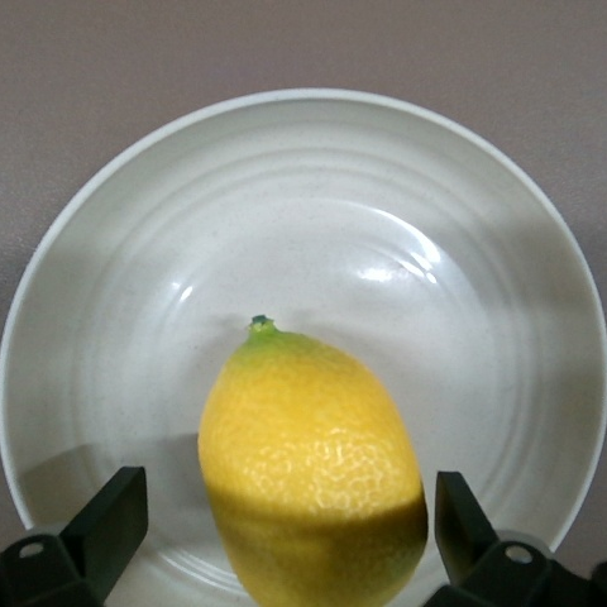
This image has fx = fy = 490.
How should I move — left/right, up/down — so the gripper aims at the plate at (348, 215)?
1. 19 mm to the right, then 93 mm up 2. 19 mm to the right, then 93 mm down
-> 1
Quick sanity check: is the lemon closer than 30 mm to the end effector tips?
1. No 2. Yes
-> 1
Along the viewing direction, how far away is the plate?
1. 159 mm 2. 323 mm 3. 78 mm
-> 1
